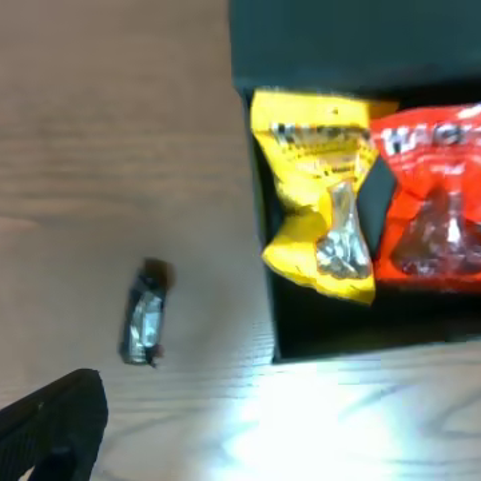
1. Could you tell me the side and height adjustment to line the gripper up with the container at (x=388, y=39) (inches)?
Right: 2.2 in, up: 2.6 in.
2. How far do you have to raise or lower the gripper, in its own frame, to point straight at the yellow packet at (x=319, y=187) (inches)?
Down: 0.9 in.
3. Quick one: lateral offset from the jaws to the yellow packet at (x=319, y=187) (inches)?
Right: 0.6 in.
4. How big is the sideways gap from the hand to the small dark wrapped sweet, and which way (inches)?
Left: 4.7 in.
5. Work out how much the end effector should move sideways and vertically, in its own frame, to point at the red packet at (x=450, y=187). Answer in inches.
Right: 4.0 in, down: 1.0 in.
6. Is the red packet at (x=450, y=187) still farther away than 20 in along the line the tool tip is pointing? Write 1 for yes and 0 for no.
0
